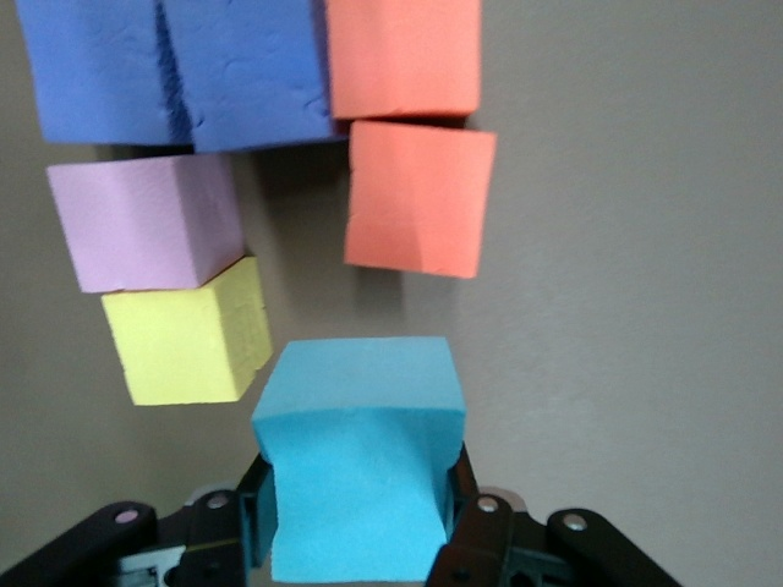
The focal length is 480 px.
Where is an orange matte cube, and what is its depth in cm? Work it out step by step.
Position in the image: (404, 55)
Endpoints: (329, 59), (480, 59)
Size in the image = 480 - 329 = 151 px
True size: about 5.9 cm
Distance = focal length * true size / size in the image = 480 * 5.9 / 151 = 18.8 cm
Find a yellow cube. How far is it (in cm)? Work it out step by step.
Position in the image: (191, 345)
Endpoints: (121, 360), (267, 321)
Size in the image = sqrt((267 - 121)^2 + (360 - 321)^2) = 151 px
True size: about 7.8 cm
Distance = focal length * true size / size in the image = 480 * 7.8 / 151 = 24.8 cm
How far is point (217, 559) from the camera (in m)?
0.087
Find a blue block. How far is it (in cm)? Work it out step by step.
Position in the image: (251, 55)
Endpoints: (181, 76), (325, 64)
Size in the image = sqrt((325 - 181)^2 + (76 - 64)^2) = 144 px
True size: about 6.0 cm
Distance = focal length * true size / size in the image = 480 * 6.0 / 144 = 20.0 cm
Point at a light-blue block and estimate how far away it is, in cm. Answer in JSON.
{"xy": [360, 416], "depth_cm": 12.9}
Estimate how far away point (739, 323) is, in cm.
26.6
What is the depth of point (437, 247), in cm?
20.7
